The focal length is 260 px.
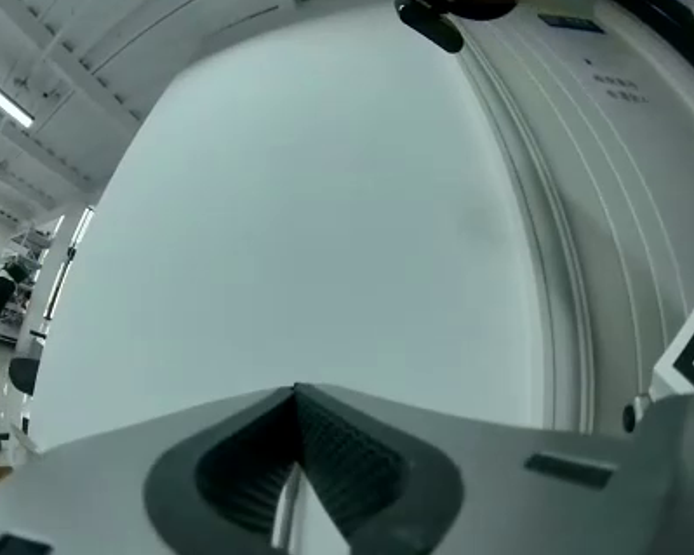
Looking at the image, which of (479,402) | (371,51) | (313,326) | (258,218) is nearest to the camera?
(479,402)

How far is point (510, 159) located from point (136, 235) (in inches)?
39.86

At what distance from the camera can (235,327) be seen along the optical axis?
47.6cm

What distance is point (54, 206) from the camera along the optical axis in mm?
3023

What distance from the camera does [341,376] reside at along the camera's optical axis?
0.414 meters

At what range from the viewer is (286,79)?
78.1 centimetres

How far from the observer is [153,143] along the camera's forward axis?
84.0 centimetres

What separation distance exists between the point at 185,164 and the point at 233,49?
95.4 centimetres

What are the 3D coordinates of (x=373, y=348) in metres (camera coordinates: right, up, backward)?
(0.043, -0.114, -0.421)

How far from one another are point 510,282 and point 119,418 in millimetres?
857

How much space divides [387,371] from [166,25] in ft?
8.420

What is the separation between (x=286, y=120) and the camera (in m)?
0.678

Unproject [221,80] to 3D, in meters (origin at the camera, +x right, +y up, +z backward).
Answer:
(-0.535, 0.897, -0.910)

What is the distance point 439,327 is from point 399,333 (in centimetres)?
6.3

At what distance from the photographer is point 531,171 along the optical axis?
47.9cm

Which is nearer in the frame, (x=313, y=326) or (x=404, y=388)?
(x=404, y=388)

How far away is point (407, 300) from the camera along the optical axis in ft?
1.438

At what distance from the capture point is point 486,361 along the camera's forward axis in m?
0.383

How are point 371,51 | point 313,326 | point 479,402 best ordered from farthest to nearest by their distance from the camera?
point 371,51 > point 313,326 > point 479,402

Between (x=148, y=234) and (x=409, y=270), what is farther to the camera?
(x=148, y=234)

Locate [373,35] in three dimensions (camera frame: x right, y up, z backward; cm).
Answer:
(14.4, 92.4, -79.4)

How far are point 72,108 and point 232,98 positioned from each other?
9.306 ft

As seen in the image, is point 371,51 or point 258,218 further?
point 371,51
